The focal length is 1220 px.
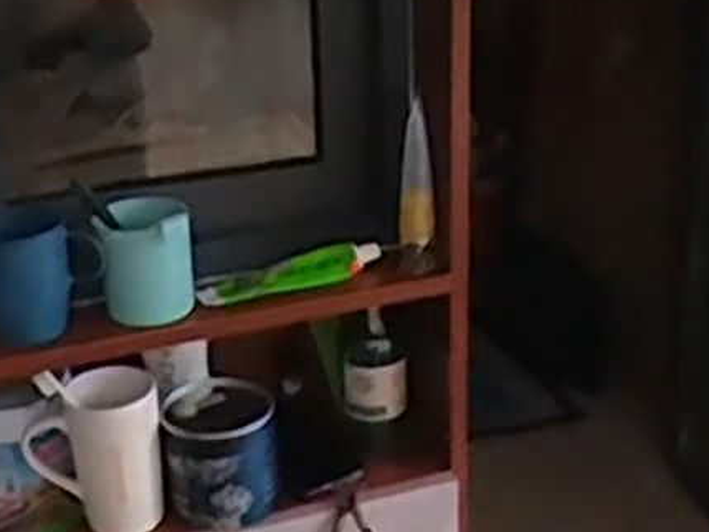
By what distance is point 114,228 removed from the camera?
1038 millimetres

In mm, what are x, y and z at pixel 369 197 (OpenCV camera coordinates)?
(14, -66, 1185)

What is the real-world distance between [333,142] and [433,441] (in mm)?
343

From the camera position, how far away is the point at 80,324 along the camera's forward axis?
106.9 cm

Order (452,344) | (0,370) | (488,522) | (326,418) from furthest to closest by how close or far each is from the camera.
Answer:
1. (488,522)
2. (326,418)
3. (452,344)
4. (0,370)

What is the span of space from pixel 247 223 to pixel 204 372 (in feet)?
0.51

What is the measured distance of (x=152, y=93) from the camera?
8.849 ft

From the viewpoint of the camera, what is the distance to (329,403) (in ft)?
4.42

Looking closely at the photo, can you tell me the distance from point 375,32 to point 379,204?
0.544 ft

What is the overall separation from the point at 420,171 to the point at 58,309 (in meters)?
0.35

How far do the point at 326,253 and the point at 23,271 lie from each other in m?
0.29

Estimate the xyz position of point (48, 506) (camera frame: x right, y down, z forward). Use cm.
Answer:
(-29.8, 23.4, 117.2)

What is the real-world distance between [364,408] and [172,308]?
269mm

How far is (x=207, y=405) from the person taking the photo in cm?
121.7

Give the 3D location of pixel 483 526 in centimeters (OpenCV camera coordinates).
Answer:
(23.1, 46.6, 218.5)

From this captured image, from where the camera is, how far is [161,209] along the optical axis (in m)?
1.06

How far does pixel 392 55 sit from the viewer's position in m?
1.13

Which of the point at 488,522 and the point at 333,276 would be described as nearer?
the point at 333,276

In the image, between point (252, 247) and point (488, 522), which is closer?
point (252, 247)

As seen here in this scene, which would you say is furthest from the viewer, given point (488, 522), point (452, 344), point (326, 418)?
point (488, 522)

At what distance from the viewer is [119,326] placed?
3.518 feet

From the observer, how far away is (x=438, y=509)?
120.8 centimetres
